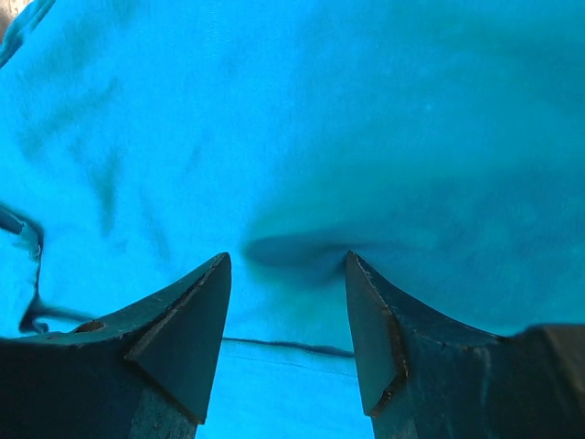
point (x=272, y=194) depth value	15 centimetres.
point (x=295, y=80) ↔ point (x=272, y=194) distance	5 centimetres.
lens-to-point (x=29, y=103) distance	16 centimetres.
farther one between point (x=320, y=321) and point (x=295, y=80)	Point (x=320, y=321).
depth to point (x=340, y=169)	14 centimetres.
point (x=340, y=169) to point (x=320, y=321) dist	7 centimetres.
point (x=499, y=214) depth	13 centimetres.
